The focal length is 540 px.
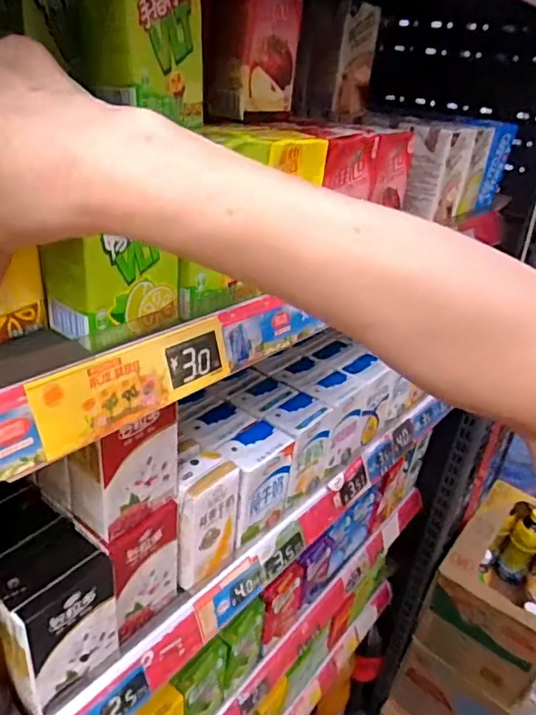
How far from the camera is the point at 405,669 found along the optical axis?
1151mm

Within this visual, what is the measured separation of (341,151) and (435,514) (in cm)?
73.9

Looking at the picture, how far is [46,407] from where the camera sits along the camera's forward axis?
0.262 m

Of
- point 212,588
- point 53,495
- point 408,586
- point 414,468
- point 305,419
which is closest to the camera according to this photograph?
point 53,495

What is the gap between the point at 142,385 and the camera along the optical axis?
0.993 feet

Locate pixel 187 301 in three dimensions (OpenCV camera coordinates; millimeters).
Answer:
(-50, -35, 334)

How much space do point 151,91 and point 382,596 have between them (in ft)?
3.355

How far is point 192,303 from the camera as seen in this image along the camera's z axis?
1.102ft

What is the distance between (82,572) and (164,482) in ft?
0.257

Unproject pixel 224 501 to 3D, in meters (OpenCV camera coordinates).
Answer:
(-0.035, 0.117, 0.437)

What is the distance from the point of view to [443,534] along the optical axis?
96.4 cm

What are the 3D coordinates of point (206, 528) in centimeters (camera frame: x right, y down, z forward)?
(-4.9, 13.7, 43.1)

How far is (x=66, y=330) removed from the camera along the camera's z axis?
301 millimetres

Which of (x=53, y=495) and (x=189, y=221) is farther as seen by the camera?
(x=53, y=495)

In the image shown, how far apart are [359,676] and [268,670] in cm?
68.0

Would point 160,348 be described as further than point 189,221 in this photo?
Yes

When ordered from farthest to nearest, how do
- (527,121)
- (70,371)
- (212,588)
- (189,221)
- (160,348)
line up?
(527,121), (212,588), (160,348), (70,371), (189,221)

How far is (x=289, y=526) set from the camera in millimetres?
535

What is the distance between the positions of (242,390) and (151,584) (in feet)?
0.658

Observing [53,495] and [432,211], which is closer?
[53,495]

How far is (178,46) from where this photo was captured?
32.7 cm

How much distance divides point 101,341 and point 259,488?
236 millimetres

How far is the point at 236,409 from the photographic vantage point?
1.689ft
